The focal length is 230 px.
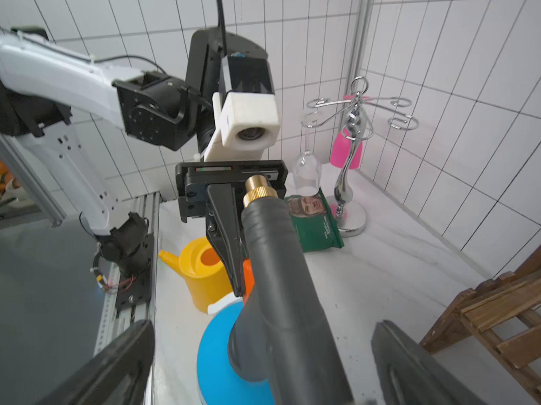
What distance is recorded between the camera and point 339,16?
70.6cm

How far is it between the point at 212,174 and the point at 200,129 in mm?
102

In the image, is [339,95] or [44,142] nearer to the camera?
[44,142]

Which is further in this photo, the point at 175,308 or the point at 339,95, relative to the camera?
the point at 339,95

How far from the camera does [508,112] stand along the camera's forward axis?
460 millimetres

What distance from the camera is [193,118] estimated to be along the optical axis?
0.865 feet

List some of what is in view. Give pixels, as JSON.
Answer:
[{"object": "grey handle", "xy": [282, 280]}]

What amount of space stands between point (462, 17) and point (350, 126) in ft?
1.025

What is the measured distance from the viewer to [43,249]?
616mm

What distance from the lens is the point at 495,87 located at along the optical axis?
46.9cm

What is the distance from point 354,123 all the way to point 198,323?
1.684 feet

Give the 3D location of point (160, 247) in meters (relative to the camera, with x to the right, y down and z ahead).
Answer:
(-0.303, 0.116, 0.611)

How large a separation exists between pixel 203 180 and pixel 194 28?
1.925 ft

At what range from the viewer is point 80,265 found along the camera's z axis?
22.45 inches

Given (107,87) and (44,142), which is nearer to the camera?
(107,87)

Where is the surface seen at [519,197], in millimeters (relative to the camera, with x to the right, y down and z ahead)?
(508, -10, 479)

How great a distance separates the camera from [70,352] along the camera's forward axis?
1.380 feet

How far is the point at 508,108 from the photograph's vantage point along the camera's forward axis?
0.457 m
